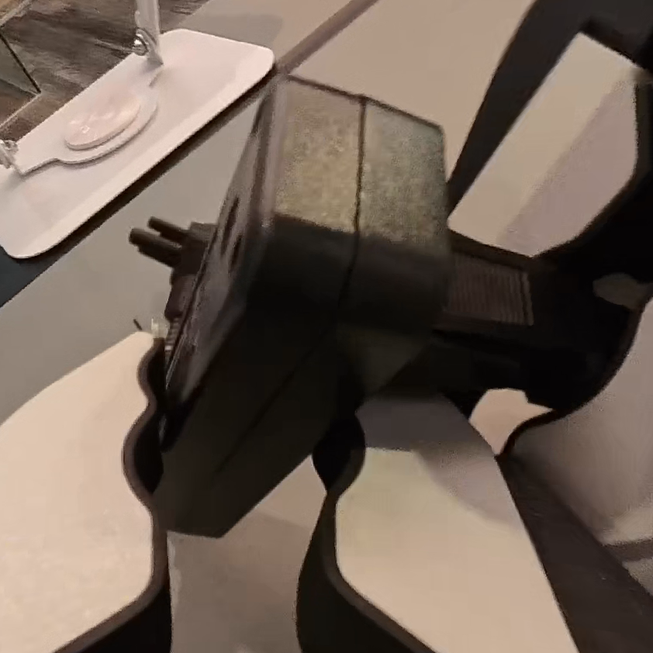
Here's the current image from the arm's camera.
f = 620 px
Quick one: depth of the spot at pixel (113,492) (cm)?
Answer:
8.0 cm
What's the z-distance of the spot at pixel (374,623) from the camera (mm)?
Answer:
67 mm
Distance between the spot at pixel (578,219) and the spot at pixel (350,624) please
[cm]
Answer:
7.4 cm
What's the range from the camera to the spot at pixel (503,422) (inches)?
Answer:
8.7 in
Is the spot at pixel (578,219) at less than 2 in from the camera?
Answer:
No
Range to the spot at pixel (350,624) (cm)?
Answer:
6.8 cm
